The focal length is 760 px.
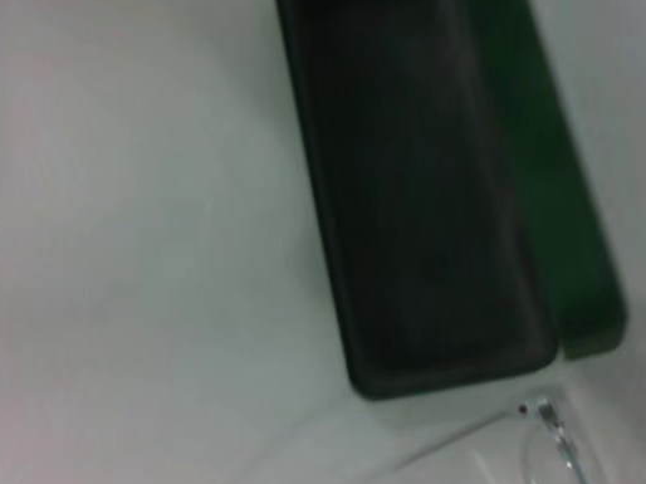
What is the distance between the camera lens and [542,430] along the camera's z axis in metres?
0.251

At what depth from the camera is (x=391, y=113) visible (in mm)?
284

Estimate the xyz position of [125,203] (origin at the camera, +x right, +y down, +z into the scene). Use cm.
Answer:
(-7.0, -1.4, 27.6)

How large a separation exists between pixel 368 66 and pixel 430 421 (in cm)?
13.3

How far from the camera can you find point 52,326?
0.866ft

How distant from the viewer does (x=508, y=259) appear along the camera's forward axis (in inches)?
10.52

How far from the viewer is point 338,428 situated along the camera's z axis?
25.2 cm

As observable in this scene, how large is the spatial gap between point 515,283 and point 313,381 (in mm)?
79

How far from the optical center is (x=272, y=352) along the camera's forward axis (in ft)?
0.852

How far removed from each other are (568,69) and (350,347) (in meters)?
0.137

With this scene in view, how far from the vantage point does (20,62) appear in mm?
295

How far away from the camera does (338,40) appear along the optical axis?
29.2 cm

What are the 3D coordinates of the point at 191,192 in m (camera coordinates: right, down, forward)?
(-0.047, -0.018, 0.277)

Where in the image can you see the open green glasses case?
(429,170)
